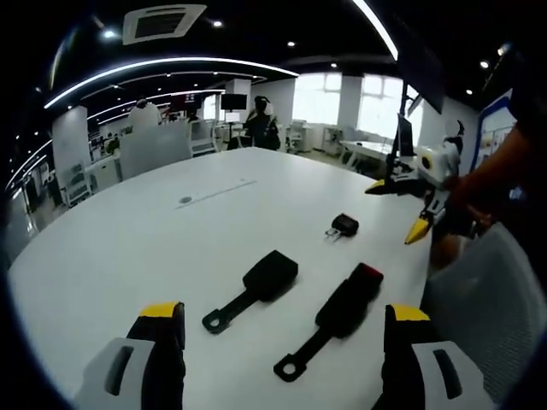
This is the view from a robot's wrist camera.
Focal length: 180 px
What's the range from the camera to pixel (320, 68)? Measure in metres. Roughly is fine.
The distance between the lens and pixel (320, 68) is 4.06 m.
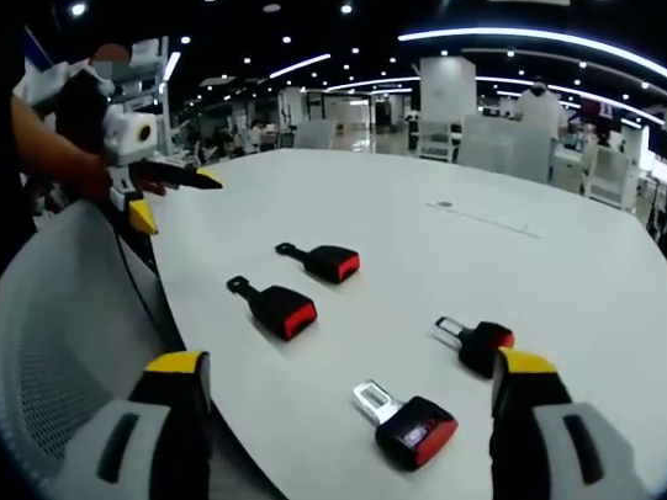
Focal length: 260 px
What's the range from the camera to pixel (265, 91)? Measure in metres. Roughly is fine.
The distance between the lens and pixel (265, 91) is 5.85 m.
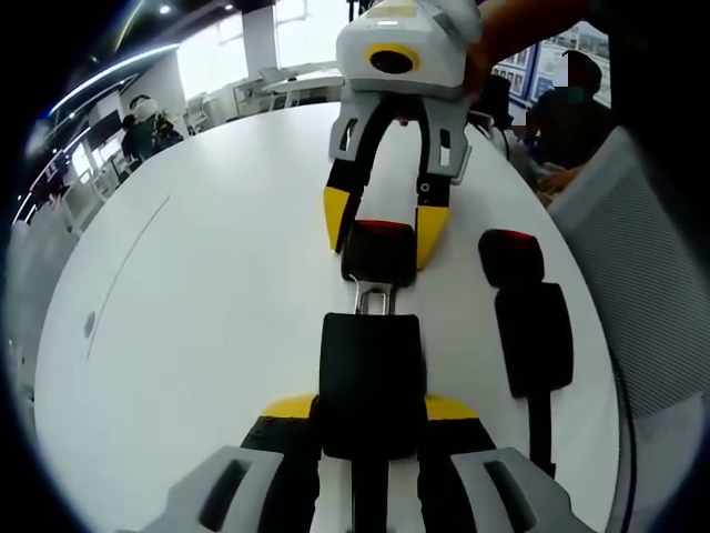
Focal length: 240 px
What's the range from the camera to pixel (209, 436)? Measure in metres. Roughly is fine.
The distance between the lens and pixel (209, 436) is 0.11 m.
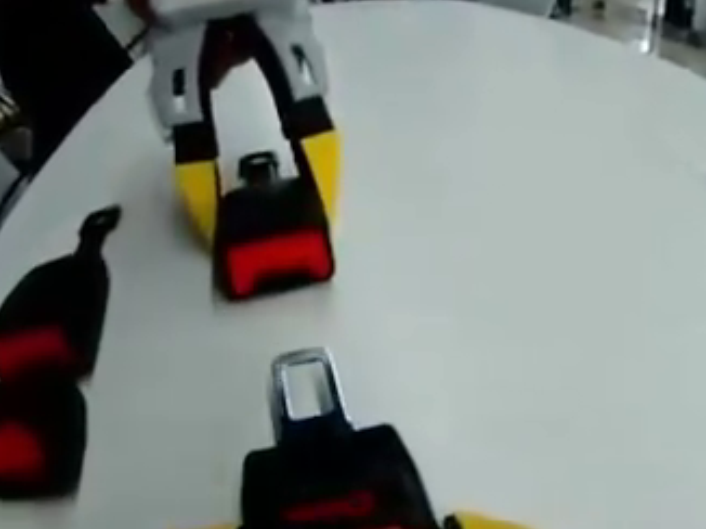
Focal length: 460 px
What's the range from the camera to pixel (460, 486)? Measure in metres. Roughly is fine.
The distance between the lens and pixel (460, 486) is 0.13 m.
